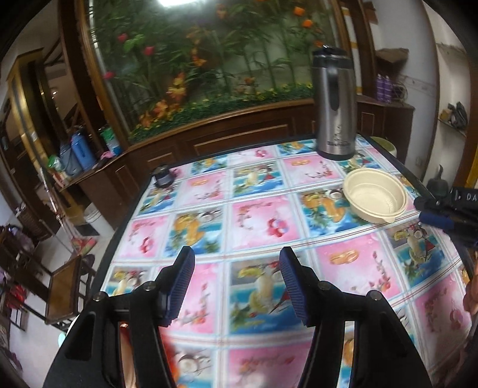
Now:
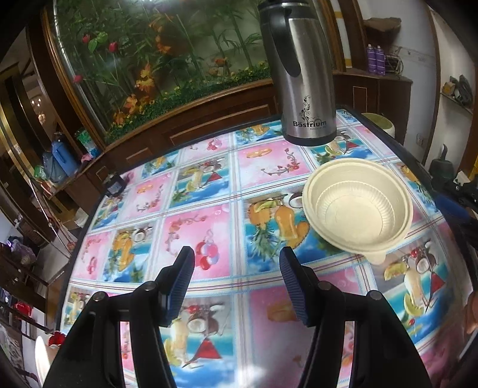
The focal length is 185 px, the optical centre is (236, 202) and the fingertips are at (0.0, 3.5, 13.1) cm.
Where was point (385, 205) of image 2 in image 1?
[390, 198]
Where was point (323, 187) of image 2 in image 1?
[352, 185]
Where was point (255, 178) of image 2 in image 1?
[302, 179]
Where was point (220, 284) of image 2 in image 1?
[293, 244]
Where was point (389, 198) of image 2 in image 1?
[393, 194]
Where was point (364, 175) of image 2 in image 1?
[378, 180]
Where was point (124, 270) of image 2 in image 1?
[194, 244]
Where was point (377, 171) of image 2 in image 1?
[387, 177]
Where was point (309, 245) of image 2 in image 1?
[347, 220]
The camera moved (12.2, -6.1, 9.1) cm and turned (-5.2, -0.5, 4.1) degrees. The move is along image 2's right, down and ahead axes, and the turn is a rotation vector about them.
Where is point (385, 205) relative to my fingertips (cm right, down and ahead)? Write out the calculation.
Match in image 1: (390, 198)
Lens distortion: too large to triangulate
Depth ≈ 19.3 cm
Right of the camera ≈ 20.4 cm
Down from the camera ≈ 0.4 cm
From the fingertips = (right, down, depth) − fingertips = (20.4, 0.4, 19.3) − (0.0, 3.5, 13.1) = (20.4, -3.1, 6.2) cm
Between the fingers? no
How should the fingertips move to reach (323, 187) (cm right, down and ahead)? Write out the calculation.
Match in image 1: (352, 185)
Lens distortion: too large to triangulate
Depth ≈ 22.9 cm
Right of the camera ≈ 11.6 cm
Down from the camera ≈ -2.0 cm
From the fingertips = (right, down, depth) − fingertips = (11.6, -2.0, 22.9) − (0.0, 3.5, 13.1) = (11.6, -5.5, 9.8) cm
Between the fingers? no
